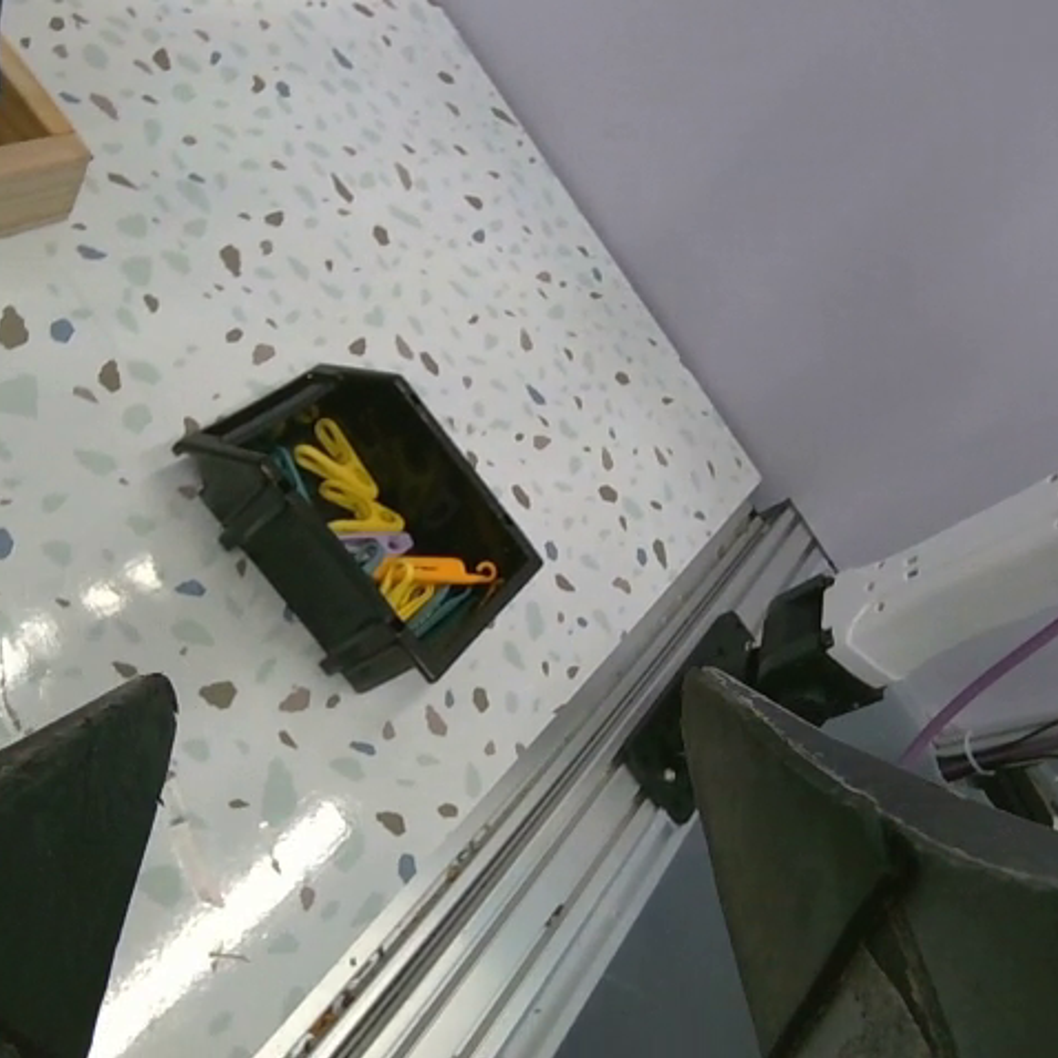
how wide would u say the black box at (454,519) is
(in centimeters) 13.1 cm
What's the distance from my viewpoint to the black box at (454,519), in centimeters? 52.9 cm
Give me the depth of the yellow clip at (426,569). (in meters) 0.510 m
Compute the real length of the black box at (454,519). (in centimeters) 18.7 cm
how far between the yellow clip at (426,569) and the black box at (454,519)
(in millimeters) 40 mm
